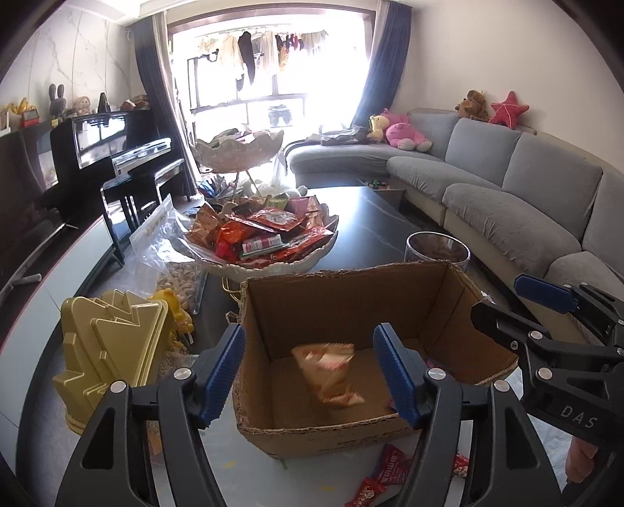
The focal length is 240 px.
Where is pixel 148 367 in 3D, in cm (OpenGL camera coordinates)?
(-17.0, -10.8, -19.6)

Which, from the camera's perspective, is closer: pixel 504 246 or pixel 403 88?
pixel 504 246

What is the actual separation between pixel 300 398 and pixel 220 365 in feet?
0.73

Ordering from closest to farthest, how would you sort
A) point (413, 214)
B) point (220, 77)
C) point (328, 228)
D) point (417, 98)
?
point (328, 228) → point (413, 214) → point (417, 98) → point (220, 77)

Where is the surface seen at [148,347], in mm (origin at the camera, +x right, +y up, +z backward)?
(-180, -91, -213)

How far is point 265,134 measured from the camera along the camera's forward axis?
0.36 m

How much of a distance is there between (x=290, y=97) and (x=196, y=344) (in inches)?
158.06

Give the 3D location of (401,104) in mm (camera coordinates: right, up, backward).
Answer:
(1069, 1873, -2182)

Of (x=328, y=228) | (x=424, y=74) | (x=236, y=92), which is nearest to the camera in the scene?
(x=328, y=228)

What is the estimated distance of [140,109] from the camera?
5.070 feet

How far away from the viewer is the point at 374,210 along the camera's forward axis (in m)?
0.75

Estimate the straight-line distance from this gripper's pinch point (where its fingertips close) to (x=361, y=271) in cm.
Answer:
12.1

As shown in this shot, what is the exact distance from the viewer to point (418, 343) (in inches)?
12.39

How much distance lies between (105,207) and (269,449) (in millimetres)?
1630

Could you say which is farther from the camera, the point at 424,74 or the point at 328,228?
the point at 424,74

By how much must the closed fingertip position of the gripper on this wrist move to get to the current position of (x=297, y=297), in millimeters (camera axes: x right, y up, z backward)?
(-12, 2, -114)

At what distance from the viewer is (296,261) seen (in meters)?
0.34

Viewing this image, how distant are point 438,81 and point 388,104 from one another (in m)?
0.68

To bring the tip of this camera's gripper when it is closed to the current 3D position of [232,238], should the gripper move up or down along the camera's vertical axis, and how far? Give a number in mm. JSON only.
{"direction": "up", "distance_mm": 81}

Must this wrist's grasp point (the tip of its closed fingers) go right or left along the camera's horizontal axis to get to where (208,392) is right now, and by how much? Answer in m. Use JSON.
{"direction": "left", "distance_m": 0.034}

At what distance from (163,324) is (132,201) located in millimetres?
1878

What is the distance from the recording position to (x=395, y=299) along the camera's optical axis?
26.6cm

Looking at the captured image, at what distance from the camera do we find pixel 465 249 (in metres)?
0.29

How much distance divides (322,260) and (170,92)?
249.2 cm

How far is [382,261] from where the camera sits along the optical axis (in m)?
0.52

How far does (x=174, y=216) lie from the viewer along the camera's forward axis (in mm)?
460
